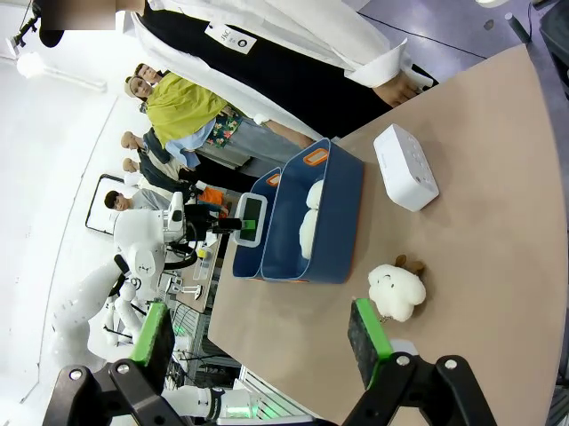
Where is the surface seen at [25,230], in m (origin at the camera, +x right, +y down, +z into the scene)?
(-3.939, 0.163, 3.737)

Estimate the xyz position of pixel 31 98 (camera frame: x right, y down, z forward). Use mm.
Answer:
(-4316, -2056, 3956)

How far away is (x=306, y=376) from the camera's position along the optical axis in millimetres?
584

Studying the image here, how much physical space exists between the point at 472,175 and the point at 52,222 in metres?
5.261

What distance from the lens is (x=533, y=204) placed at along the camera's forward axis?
299 millimetres

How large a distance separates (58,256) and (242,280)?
14.483 ft

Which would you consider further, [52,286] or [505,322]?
[52,286]

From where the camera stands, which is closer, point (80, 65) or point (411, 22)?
point (411, 22)

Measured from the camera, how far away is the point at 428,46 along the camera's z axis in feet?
6.104

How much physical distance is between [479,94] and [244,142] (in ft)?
6.457

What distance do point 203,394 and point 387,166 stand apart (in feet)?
3.178

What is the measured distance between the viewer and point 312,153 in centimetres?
68.5

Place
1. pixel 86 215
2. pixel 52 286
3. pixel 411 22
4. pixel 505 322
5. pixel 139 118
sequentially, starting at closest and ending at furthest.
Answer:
pixel 505 322
pixel 411 22
pixel 52 286
pixel 86 215
pixel 139 118

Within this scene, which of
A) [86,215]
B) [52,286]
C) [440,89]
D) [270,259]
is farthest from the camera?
[86,215]

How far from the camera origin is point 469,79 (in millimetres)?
434

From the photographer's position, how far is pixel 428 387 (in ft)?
0.287

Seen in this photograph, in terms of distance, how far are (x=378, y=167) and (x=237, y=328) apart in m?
0.662

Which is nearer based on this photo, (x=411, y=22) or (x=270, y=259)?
(x=270, y=259)

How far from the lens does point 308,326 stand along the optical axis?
63.9cm

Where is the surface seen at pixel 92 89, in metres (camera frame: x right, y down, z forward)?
(-3.374, -2.281, 4.584)

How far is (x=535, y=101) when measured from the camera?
1.031ft

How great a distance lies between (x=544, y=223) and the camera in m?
0.281

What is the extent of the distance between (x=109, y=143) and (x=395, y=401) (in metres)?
5.608
